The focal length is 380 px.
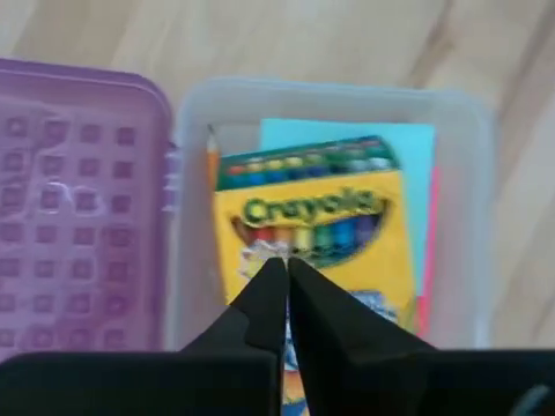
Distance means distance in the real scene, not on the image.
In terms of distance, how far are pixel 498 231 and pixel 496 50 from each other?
0.306ft

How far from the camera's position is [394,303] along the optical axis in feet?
0.48

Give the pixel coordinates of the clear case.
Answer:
(458, 208)

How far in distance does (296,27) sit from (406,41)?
5.7cm

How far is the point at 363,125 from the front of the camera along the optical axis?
6.46 inches

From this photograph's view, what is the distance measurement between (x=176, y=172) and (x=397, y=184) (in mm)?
102

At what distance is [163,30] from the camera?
0.18 metres

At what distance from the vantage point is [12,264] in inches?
6.85

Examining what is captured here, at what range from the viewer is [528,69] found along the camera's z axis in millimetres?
201

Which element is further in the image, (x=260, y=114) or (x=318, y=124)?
(x=260, y=114)

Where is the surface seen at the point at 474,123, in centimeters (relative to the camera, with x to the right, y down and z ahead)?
(10.1, -4.3, 19.8)

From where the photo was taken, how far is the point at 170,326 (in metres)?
0.18

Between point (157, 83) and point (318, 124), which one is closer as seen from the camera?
point (318, 124)

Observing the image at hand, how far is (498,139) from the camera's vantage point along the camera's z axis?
199 millimetres

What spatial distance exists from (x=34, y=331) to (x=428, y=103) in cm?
22.9

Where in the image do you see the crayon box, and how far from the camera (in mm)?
[313,236], 145 mm

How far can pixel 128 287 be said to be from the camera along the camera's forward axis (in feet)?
0.59

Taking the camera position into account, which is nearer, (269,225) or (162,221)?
(269,225)

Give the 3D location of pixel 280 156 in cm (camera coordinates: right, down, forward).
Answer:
(0.1, -2.1, 15.6)
